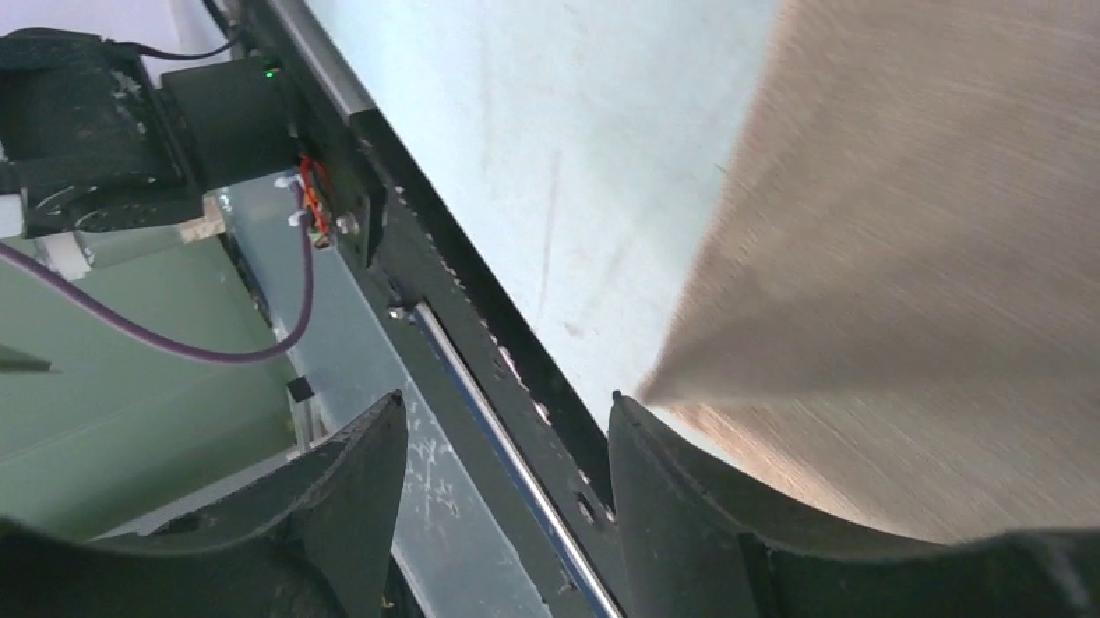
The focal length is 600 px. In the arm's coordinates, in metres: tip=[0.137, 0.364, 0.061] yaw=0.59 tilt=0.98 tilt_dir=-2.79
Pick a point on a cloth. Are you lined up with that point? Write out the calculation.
Cloth: at (880, 363)
Going straight down, the gripper lands at: (654, 330)
Offset right in the picture ≈ 0.056 m
Offset up in the picture ≈ 0.030 m (measured in the arm's xy plane; from this camera angle, the point appears below the landing spot)
Picture right, in the arm's axes = (cos(yaw), sin(yaw)) = (cos(0.59), sin(0.59)) = (0.831, 0.556)
Picture up, in the arm's axes = (-sin(yaw), cos(yaw)) = (-0.556, 0.831)
Move = offset right × picture right + offset up × picture up = 0.056 × (0.831, 0.556) + 0.030 × (-0.556, 0.831) = (0.030, 0.056) m
Goal = tip + move = (0.137, 0.364) + (0.030, 0.056) = (0.167, 0.420) m
Length of the move = √(0.030² + 0.056²) = 0.064 m
Lined up (within 0.02 m)? 0.064 ≥ 0.02, so no
